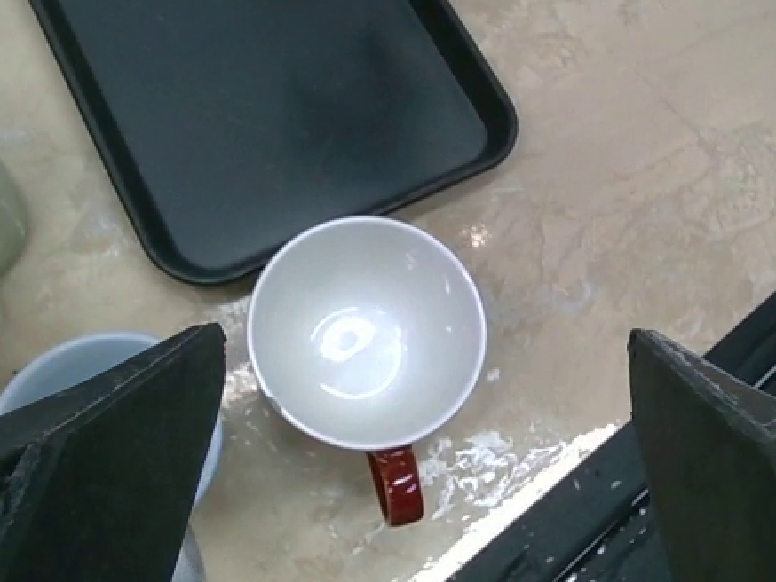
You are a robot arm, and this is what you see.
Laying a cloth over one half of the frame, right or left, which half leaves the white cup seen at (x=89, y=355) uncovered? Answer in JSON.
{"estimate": "right"}

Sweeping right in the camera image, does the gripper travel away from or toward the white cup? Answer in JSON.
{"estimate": "away from"}

